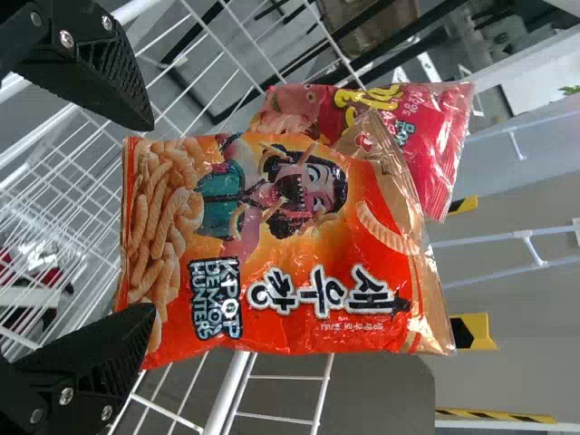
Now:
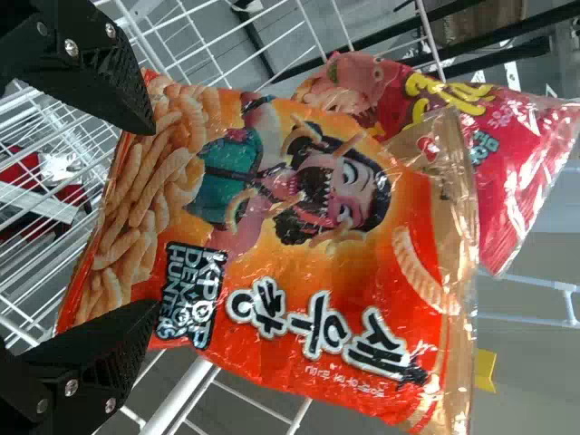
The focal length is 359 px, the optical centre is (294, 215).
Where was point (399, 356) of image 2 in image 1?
[385, 294]
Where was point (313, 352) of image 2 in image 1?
[323, 312]
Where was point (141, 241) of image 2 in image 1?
[167, 267]
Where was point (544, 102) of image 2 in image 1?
[440, 87]
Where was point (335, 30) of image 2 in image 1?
[259, 62]
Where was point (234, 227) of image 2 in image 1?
[238, 236]
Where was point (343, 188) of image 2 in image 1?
[311, 186]
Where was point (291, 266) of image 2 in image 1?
[289, 254]
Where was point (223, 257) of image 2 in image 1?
[236, 261]
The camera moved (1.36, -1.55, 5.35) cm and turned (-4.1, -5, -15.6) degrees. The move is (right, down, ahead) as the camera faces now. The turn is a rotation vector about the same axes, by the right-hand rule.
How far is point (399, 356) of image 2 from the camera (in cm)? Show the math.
Match in image 1: (385, 294)
Lens distortion: small
With the camera's turn undone = (385, 294) rotated by (4.1, 5, 15.6) degrees = (395, 295)
Parallax in y = 295 - 356 = -61 px
Pixels from centre = 295 - 215 = 80 px
Depth = (focal length * move down - pixels from centre * move ahead) / parallax = (359 * (-1.55) - 80 * 5.35) / (-61) = (-556.45 - 428) / (-61) = -984.45 / (-61) = 16.1 cm
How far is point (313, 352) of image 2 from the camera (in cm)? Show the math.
Match in image 1: (323, 312)
Lens distortion: small
With the camera's turn undone = (323, 312) rotated by (4.1, 5, 15.6) degrees = (330, 294)
Parallax in y = 294 - 352 = -58 px
Pixels from centre = 294 - 215 = 79 px
Depth = (focal length * move down - pixels from centre * move ahead) / parallax = (359 * (-1.55) - 79 * 5.35) / (-58) = (-556.45 - 422.65) / (-58) = -979.1 / (-58) = 16.9 cm
